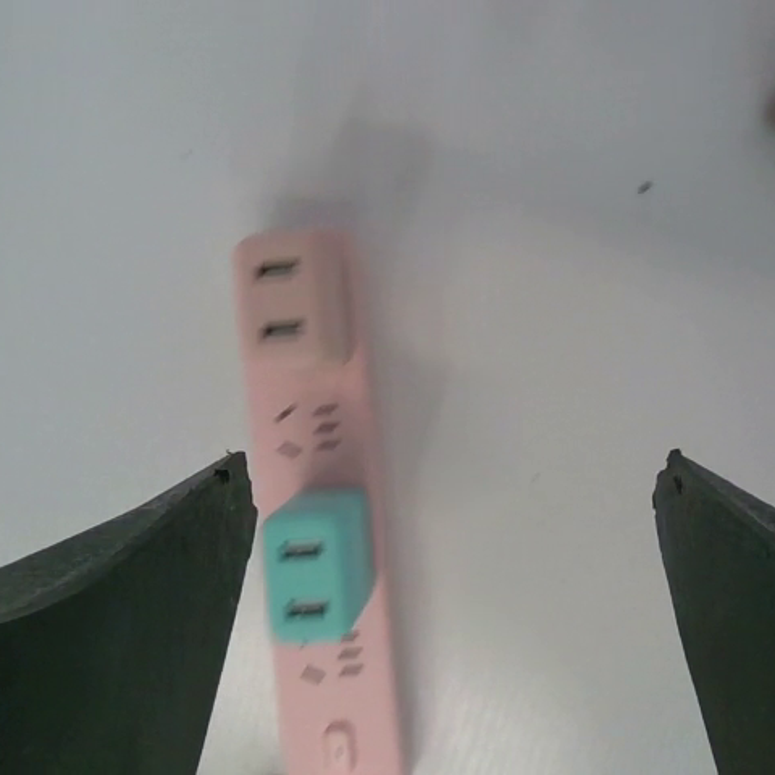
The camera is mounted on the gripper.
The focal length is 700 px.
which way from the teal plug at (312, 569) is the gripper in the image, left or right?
right
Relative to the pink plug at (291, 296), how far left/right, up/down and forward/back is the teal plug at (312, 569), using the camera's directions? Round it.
1 cm right; 8 cm down; 0 cm forward
